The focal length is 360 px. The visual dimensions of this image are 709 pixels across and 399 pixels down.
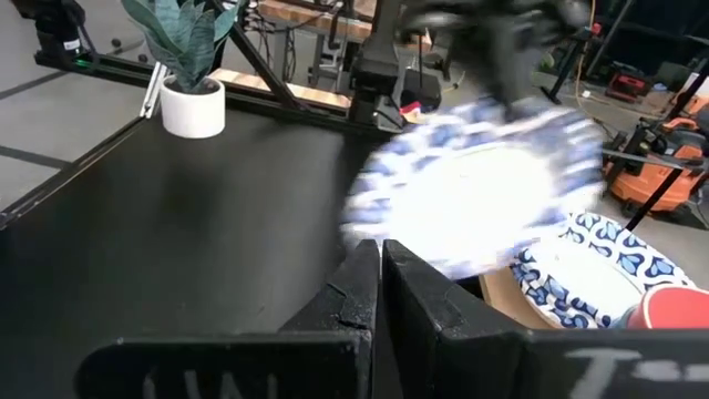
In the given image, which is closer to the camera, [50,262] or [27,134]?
[50,262]

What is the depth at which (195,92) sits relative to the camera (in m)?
0.590

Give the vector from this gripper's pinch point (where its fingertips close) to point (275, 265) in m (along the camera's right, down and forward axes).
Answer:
(-0.098, 0.057, 0.303)

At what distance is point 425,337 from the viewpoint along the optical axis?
0.066 m

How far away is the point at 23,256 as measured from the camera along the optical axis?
0.357 metres

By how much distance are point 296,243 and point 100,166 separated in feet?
0.978

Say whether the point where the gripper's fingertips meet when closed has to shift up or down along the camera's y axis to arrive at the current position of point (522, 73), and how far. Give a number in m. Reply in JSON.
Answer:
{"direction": "up", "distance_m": 0.119}

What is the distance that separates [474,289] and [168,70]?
1.951 feet

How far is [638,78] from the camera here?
443.9 cm

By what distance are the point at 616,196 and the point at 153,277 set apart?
125.45 inches

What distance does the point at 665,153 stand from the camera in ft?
7.854

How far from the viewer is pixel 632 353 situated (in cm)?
3.5

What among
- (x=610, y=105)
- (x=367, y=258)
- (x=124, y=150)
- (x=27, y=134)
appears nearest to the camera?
(x=367, y=258)

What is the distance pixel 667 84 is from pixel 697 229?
2797 millimetres

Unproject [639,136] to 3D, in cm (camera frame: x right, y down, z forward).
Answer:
(204.7, -44.3, 254.3)

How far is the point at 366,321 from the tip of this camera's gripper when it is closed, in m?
0.048

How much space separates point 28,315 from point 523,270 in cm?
44.8

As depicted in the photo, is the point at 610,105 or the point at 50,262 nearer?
the point at 50,262

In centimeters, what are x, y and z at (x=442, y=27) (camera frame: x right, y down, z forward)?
(6.9, -13.1, 27.4)

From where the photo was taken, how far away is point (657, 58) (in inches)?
168.25

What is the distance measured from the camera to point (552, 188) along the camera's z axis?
0.924 feet

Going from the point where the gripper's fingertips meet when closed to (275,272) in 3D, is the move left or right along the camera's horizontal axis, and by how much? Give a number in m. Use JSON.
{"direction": "left", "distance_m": 0.096}

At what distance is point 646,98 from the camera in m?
4.459

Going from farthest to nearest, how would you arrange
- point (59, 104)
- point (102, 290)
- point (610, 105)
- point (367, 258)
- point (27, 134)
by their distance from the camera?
point (610, 105) → point (59, 104) → point (27, 134) → point (102, 290) → point (367, 258)

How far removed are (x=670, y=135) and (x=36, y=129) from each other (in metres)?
3.970

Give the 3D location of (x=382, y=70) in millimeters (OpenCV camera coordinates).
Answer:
(55, -229, 643)
